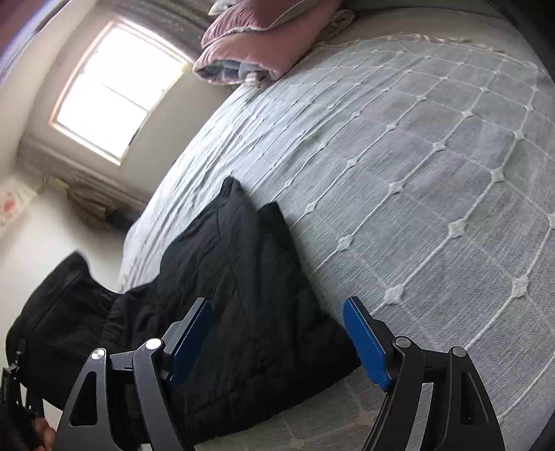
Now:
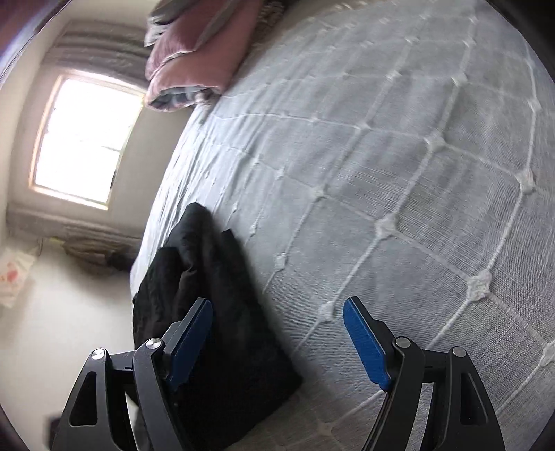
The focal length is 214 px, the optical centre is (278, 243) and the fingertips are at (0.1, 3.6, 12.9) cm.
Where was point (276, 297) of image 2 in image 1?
[333, 277]
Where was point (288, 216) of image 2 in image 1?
[359, 202]
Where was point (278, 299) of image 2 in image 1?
[336, 278]
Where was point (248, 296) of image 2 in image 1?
[293, 273]
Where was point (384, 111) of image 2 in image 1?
[458, 139]
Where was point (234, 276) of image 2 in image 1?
[277, 252]
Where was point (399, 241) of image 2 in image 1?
[466, 242]
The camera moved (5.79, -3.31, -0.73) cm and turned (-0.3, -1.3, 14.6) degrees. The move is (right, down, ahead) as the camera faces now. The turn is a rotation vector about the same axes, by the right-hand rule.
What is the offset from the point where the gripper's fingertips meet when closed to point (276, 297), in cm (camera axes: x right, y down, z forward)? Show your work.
In image 1: (333, 277)
Lens distortion: small
Corrected for the turn = (333, 277) rotated by (0.3, 1.3, -14.6) degrees = (345, 260)
Parallax in x = 345 - 276 = 69 px
Pixels from centre = 345 - 278 = 67 px
Depth = (focal length * move right - pixels from centre * move ahead) / parallax = (214 * 5.79 - 67 * (-0.73)) / 69 = (1239.06 - (-48.91)) / 69 = 1287.97 / 69 = 18.7 cm
Right of the camera ~ -0.2 cm
Down from the camera ~ 4.9 cm
Offset = (right, down, depth) - fingertips = (-0.2, 4.9, 18.7) - (0.1, 3.6, 12.9) = (-0.3, 1.3, 5.8) cm
Would the fingertips close on that exact spot? no
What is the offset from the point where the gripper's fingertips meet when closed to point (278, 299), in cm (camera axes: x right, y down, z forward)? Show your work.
In image 1: (336, 278)
Lens distortion: small
Corrected for the turn = (336, 278) rotated by (0.3, 1.3, -14.6) degrees = (348, 261)
Parallax in x = 348 - 278 = 70 px
Pixels from centre = 348 - 278 = 70 px
Depth = (focal length * move right - pixels from centre * move ahead) / parallax = (214 * 5.79 - 70 * (-0.73)) / 70 = (1239.06 - (-51.1)) / 70 = 1290.16 / 70 = 18.4 cm
Right of the camera = (x - centre x) * depth / focal length = (278 - 278) * 18.4 / 214 = 0.0 cm
Down from the camera = (y - centre y) * depth / focal length = (299 - 243) * 18.4 / 214 = 4.8 cm
Offset = (right, down, depth) - fingertips = (0.0, 4.8, 18.4) - (0.1, 3.6, 12.9) = (-0.1, 1.2, 5.5) cm
Would the fingertips close on that exact spot? no
